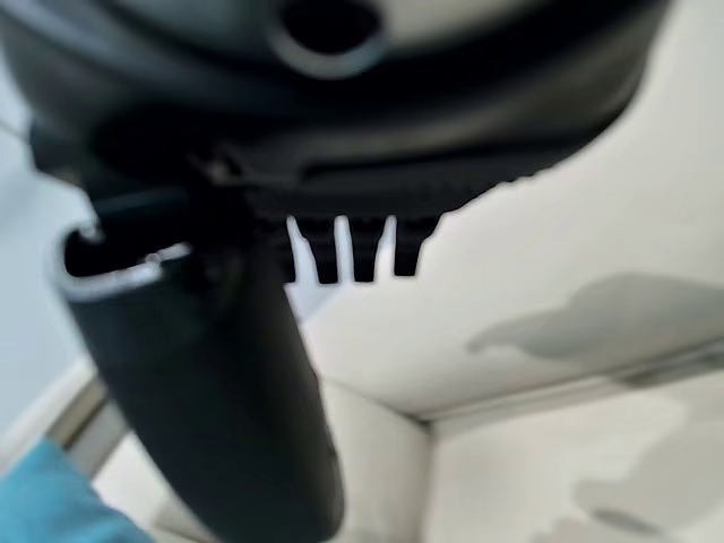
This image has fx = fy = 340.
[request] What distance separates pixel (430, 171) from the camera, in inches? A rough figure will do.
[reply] Pixel (430, 171) sits about 2 in away.
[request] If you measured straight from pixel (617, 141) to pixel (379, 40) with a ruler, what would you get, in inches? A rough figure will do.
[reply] About 10 in, straight-line.
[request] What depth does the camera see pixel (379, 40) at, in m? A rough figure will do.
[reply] Close to 0.04 m.
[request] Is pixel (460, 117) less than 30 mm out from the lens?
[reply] no
